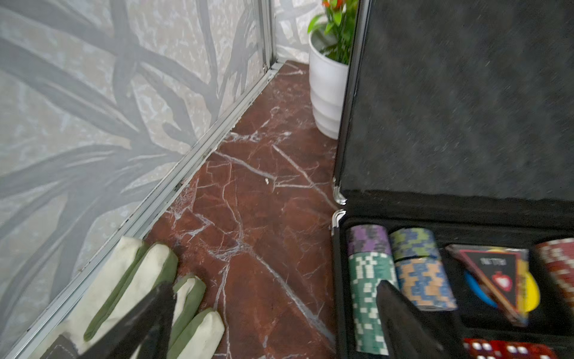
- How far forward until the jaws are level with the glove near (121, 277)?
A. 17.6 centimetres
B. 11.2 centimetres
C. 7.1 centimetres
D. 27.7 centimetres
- C
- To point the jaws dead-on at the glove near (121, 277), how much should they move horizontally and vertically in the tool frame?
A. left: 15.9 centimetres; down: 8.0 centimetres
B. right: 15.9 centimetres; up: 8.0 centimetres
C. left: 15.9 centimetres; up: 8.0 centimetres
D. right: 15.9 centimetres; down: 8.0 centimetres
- A
